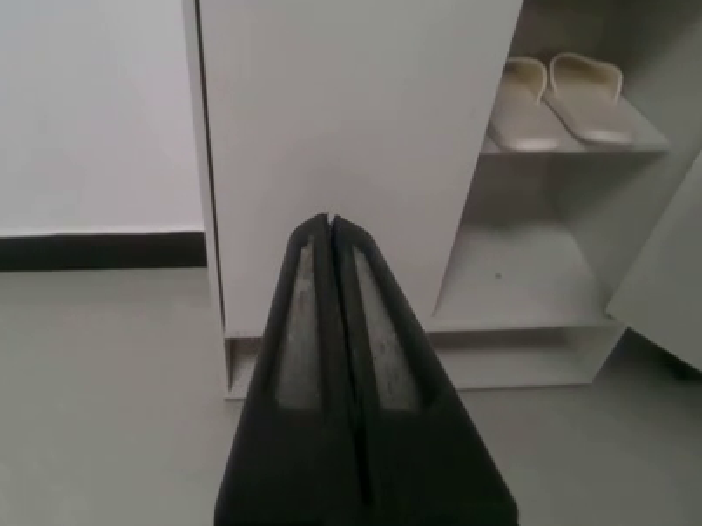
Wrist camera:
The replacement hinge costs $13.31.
1. Can you tell how far the bottom shelf located at (521, 270) is from the camera? I need it in inches. Number only.
33.0
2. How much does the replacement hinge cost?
The replacement hinge costs $13.31.
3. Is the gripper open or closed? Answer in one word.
Closed
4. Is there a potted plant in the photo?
No, there isn't.
5. Tell me the distance from the camera to the surface at (35, 202). I need it in inches. Number only.
33.4
6. How far from the camera would you say the surface at (124, 6) is? I need it in inches. Number only.
26.8
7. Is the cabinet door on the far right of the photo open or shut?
The cabinet door on the far right is open.
